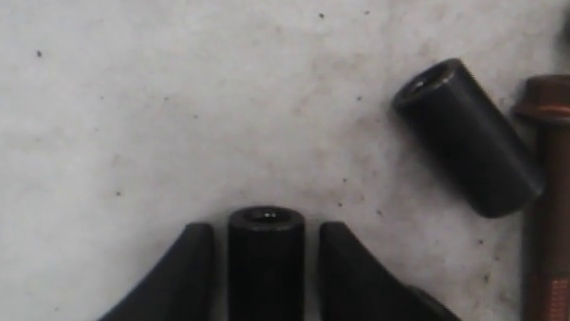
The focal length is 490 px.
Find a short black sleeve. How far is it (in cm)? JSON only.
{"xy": [266, 306], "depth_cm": 10.4}
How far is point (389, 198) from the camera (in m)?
0.122
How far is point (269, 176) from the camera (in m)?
0.120
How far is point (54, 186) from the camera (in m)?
0.119
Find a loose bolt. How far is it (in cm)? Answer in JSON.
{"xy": [549, 225], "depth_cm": 11.4}
